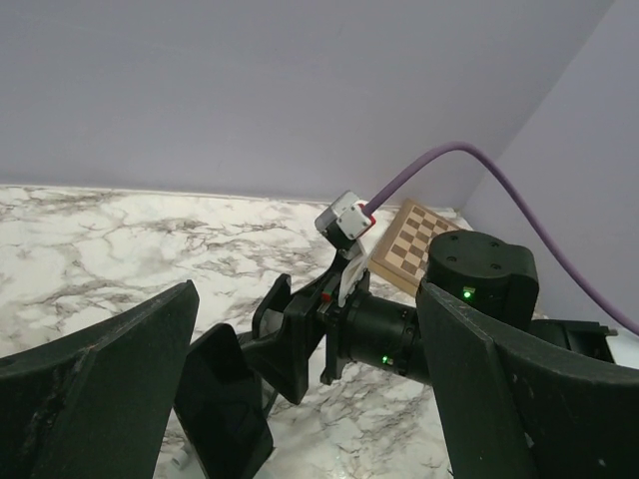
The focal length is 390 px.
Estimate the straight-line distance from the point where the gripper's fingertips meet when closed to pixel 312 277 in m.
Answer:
0.50

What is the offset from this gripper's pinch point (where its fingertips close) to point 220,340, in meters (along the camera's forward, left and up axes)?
(0.166, 0.076, -0.059)

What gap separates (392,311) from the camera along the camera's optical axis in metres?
0.31

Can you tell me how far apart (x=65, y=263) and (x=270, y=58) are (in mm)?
405

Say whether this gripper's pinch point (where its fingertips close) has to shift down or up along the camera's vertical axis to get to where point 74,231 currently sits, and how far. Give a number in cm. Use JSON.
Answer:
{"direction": "up", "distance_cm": 3.7}

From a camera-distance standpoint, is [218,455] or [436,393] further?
[218,455]

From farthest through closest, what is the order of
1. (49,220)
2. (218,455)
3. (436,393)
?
(49,220) → (218,455) → (436,393)

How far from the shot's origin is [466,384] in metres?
0.10

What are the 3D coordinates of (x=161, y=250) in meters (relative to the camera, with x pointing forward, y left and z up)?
(0.576, 0.238, -0.010)

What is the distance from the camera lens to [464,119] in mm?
823

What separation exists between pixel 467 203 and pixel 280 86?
2.112 feet

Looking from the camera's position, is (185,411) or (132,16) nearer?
(185,411)

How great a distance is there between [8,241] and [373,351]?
0.49 m

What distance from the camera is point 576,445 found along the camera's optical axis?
60mm

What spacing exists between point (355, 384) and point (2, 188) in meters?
0.57

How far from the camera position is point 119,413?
94 mm

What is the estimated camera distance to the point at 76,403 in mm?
78

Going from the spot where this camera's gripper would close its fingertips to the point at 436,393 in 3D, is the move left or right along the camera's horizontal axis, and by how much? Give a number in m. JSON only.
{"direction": "right", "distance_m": 0.043}

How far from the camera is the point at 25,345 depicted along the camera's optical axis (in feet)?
1.36

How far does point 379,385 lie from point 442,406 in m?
0.45

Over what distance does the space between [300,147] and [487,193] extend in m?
0.54

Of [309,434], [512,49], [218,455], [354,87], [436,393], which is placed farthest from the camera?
[512,49]

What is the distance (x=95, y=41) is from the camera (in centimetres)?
48.7

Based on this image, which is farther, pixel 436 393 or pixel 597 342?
pixel 597 342

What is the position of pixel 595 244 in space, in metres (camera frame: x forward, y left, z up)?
(0.775, -0.547, -0.001)

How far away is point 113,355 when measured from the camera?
91 millimetres

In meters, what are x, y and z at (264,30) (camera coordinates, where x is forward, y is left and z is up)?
(0.552, 0.083, 0.304)
